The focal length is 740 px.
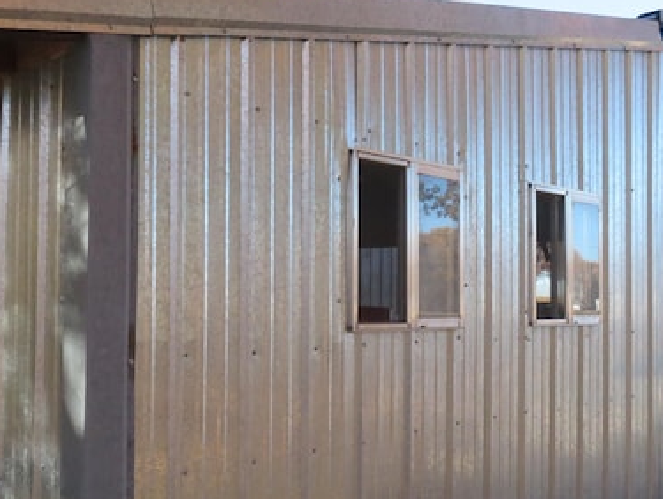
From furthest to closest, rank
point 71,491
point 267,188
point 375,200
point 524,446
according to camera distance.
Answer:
1. point 524,446
2. point 375,200
3. point 267,188
4. point 71,491

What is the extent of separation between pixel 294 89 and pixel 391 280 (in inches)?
41.5

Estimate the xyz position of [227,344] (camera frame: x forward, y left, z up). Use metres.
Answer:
(2.82, 0.40, -0.37)

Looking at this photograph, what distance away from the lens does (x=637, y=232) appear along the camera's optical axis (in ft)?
18.1

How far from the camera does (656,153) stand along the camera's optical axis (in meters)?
5.81

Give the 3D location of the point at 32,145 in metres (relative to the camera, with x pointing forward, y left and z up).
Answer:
(2.92, 1.19, 0.41)

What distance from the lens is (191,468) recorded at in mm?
2697

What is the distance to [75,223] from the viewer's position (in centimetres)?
264

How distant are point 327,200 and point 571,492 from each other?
9.15 feet

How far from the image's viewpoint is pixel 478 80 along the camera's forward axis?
13.5 ft

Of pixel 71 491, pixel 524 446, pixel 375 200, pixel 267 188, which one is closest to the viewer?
pixel 71 491

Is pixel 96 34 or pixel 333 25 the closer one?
pixel 96 34

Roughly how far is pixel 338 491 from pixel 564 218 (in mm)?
2498

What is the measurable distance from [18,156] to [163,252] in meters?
0.82

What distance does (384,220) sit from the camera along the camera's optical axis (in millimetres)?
3558

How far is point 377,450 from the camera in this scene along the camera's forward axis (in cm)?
335

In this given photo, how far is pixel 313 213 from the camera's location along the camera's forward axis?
10.3 feet

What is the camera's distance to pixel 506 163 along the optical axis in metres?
4.29

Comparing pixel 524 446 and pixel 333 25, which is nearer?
pixel 333 25

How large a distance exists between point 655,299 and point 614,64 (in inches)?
71.0

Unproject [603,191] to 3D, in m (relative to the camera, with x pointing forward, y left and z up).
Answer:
(5.20, -1.90, 0.40)

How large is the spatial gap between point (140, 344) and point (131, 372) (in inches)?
4.2

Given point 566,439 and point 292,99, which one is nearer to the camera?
point 292,99
